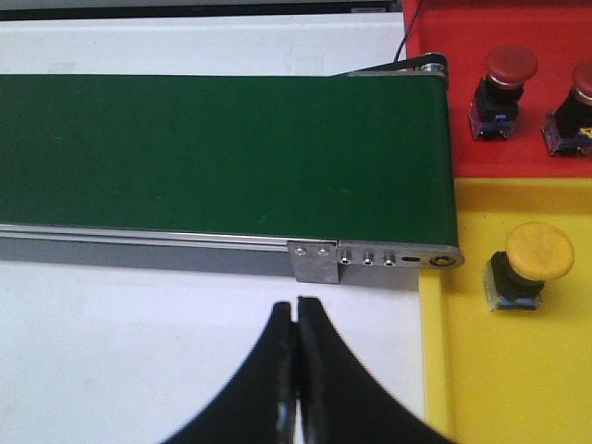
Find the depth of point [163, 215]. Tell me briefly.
Depth: 0.321 meters.
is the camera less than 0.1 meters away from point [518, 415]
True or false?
False.
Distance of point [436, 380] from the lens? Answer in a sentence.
Its depth is about 0.289 meters.
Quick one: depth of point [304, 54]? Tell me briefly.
Roughly 0.494 meters.
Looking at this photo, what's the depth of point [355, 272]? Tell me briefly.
Maybe 0.364 meters.
